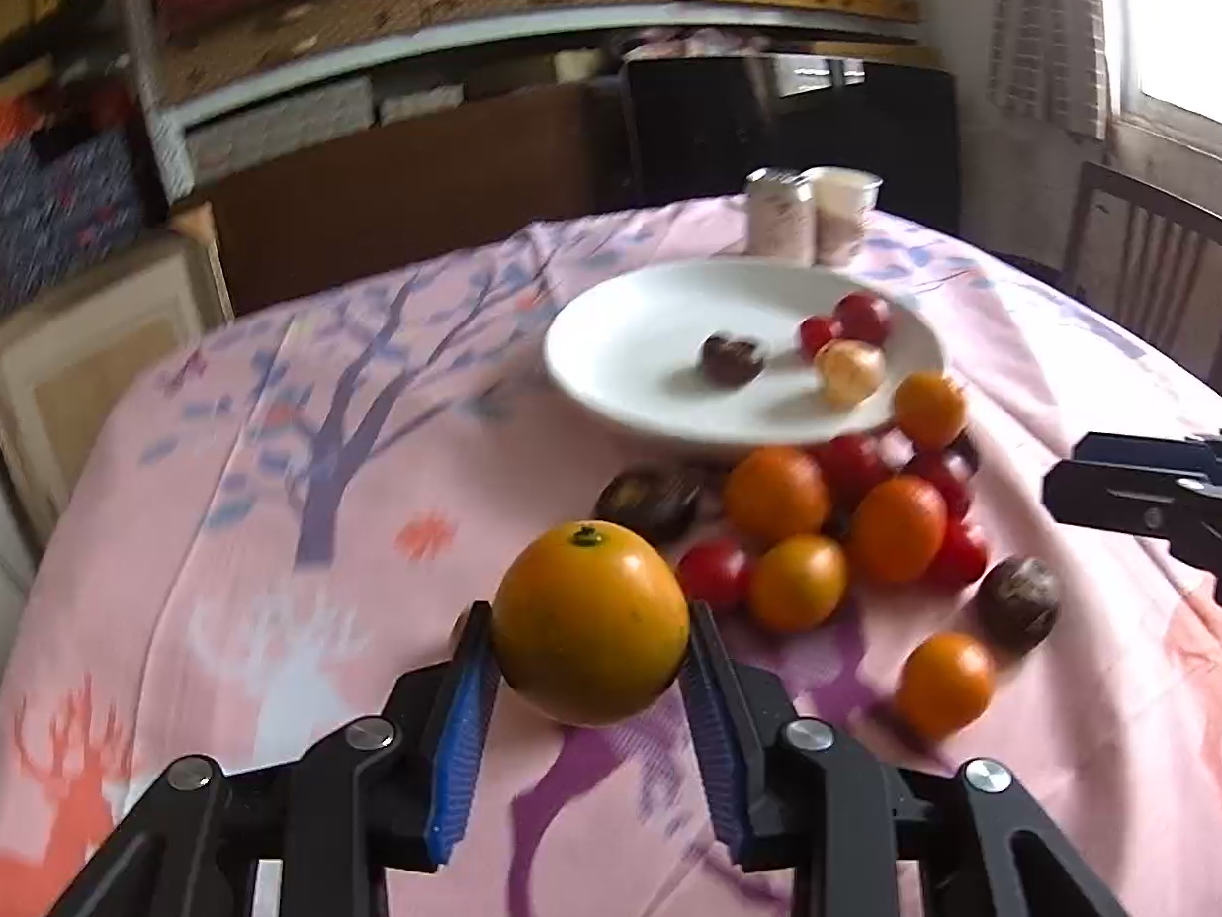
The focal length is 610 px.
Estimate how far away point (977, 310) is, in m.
0.419
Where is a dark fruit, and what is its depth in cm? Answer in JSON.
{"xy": [1020, 594], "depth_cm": 20.0}
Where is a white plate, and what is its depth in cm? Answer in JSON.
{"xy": [625, 343], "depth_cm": 41.1}
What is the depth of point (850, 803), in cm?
6.1
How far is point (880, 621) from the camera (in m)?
0.228
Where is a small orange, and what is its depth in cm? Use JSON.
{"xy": [773, 495], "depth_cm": 24.2}
